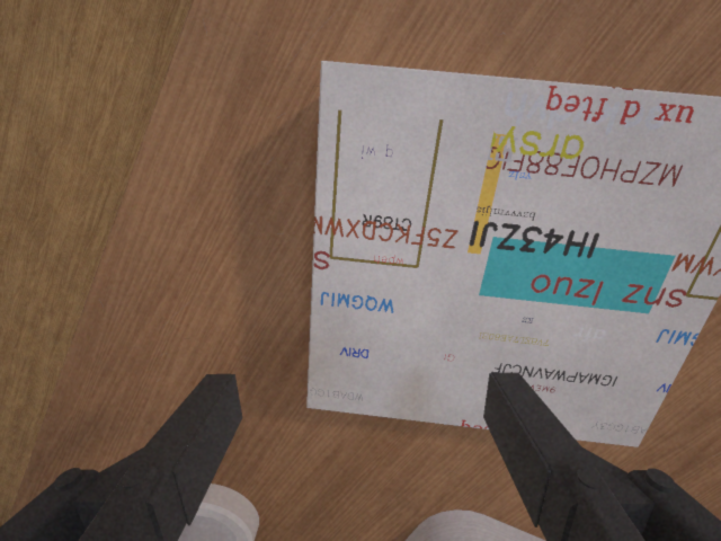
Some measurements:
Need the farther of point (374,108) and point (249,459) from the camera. Point (249,459)
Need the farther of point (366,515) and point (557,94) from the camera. Point (366,515)
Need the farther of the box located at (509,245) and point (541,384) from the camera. Point (541,384)
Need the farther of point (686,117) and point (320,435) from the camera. Point (320,435)
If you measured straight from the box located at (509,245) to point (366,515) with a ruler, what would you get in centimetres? 29.5 cm
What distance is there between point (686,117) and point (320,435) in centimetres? 30.2 cm
